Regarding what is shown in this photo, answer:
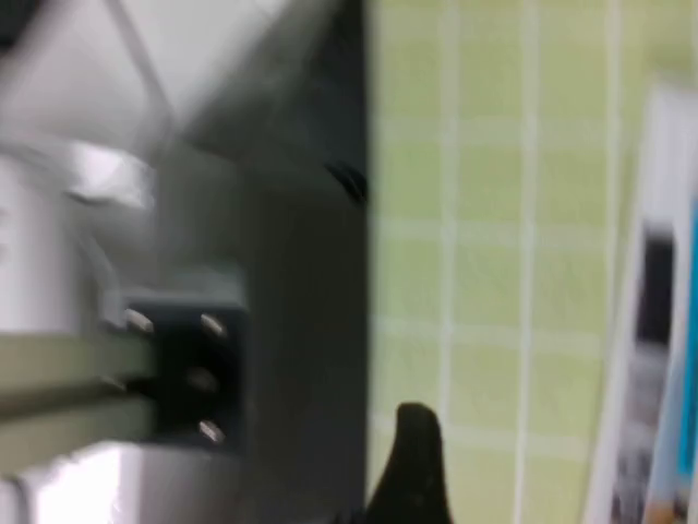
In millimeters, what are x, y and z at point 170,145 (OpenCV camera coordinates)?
(-105, -77, 408)

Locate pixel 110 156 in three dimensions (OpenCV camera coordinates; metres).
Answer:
(-0.143, -0.071, 0.413)

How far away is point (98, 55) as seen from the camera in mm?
422

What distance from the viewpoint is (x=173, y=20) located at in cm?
41.6

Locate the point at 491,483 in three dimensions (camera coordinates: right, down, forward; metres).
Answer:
(0.019, 0.027, 0.085)

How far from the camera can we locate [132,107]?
1.359ft

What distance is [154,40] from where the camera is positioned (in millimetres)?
416

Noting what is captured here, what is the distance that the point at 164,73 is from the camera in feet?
1.355

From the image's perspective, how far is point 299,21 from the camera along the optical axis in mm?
402

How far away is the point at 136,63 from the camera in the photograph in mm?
417

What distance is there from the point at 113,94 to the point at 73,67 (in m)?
0.035

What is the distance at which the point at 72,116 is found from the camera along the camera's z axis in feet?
1.380

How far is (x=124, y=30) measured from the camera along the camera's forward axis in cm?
42.1
